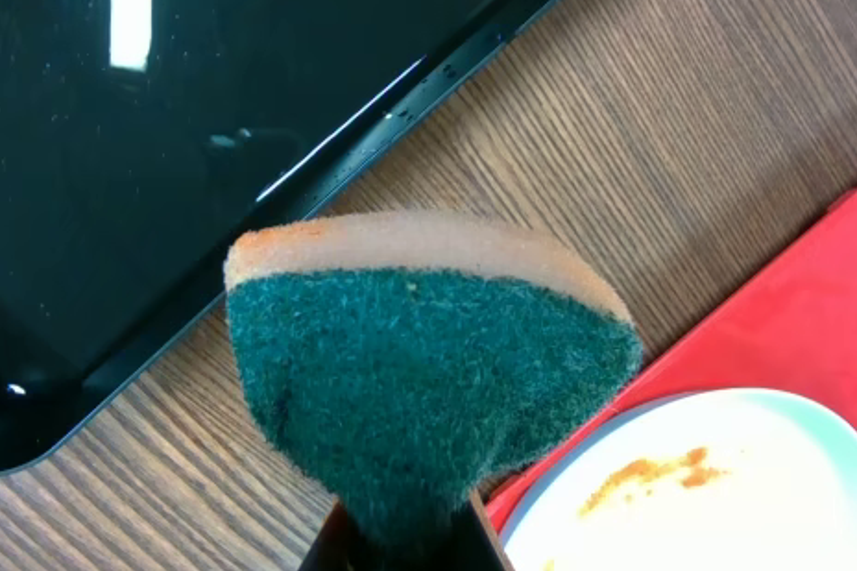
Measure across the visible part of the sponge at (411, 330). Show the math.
Actual size ≈ 4.3 cm
Opposite edges: (314, 220), (528, 463)
Size in pixels = √((528 - 314)² + (463 - 220)²) = 324 px
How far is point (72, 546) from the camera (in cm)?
19.4
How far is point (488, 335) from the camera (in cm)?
7.1
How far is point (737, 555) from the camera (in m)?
0.253
